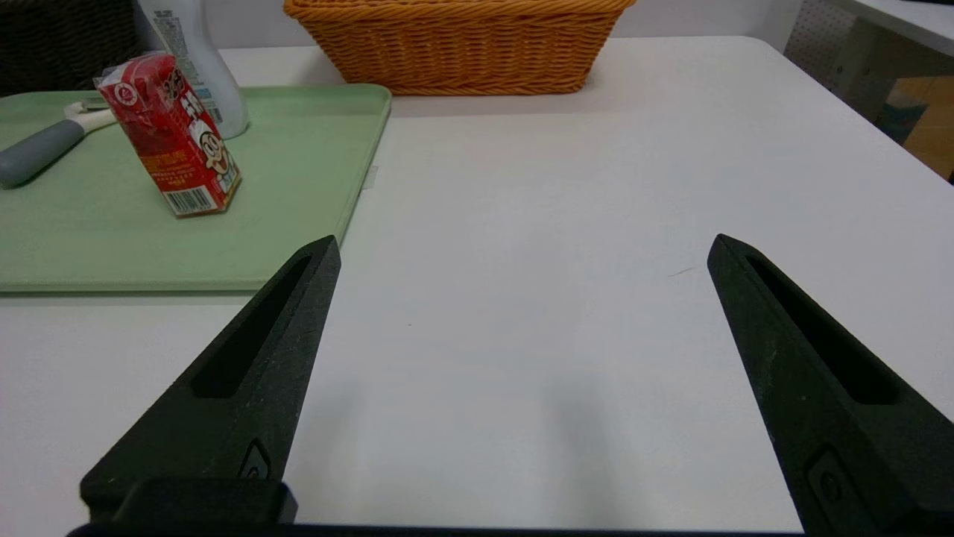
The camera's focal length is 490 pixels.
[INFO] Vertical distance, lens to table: 7.3 inches
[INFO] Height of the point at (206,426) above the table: 5.0 inches
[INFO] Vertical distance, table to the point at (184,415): 5.0 inches
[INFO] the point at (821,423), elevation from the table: 4.6 inches
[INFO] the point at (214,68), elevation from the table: 2.2 inches
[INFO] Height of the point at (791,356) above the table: 4.6 inches
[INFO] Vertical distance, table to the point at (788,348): 4.6 inches
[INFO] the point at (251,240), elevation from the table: 0.0 inches
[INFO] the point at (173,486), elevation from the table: 5.2 inches
